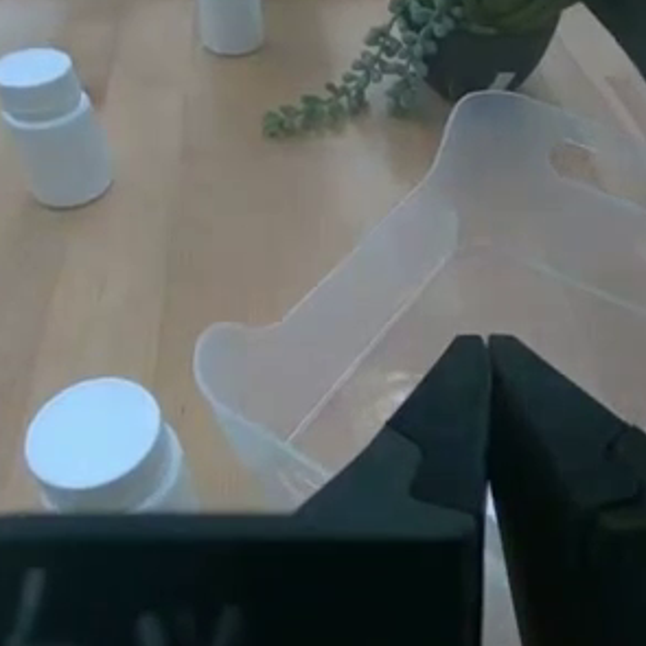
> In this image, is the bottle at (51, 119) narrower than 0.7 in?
No
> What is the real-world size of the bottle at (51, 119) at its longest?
3.0 in
